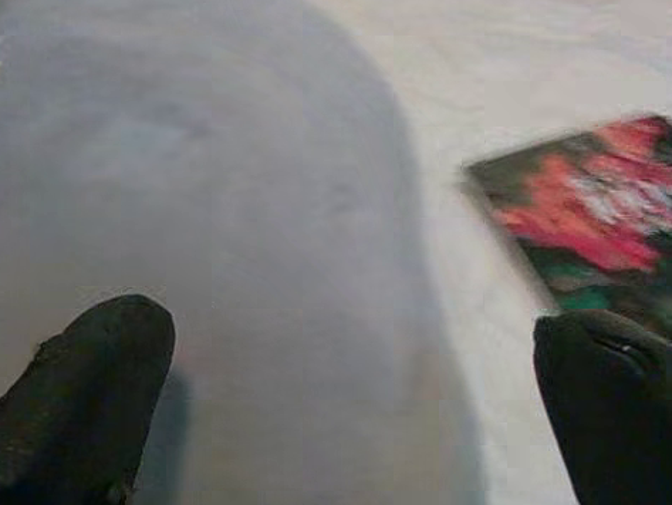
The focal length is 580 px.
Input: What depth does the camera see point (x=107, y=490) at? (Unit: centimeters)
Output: Maybe 7.1 cm.
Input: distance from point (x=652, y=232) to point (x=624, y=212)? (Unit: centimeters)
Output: Roughly 2.1 cm.
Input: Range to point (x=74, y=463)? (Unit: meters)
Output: The camera is 0.063 m from point (x=74, y=463).
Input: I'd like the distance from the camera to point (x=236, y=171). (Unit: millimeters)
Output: I'd estimate 166 mm.
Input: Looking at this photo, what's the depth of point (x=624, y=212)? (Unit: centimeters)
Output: It's roughly 36.3 cm from the lens.
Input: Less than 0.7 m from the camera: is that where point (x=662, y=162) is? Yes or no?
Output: Yes
